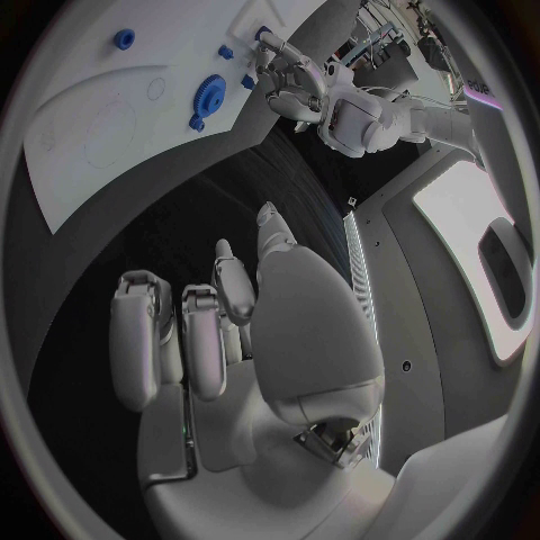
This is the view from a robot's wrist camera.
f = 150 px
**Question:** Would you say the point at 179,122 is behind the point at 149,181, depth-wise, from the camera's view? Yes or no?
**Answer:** no

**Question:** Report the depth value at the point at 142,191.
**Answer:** About 199 millimeters from the camera.

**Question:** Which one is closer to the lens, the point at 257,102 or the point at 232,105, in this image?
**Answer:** The point at 232,105, I think.

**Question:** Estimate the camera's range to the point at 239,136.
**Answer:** Somewhere near 426 millimeters.

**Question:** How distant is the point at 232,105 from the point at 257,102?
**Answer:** I'd say 148 millimeters.

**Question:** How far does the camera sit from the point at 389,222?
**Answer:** It's 1876 millimeters away.

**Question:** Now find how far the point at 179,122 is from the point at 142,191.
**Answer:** That's roughly 114 millimeters.

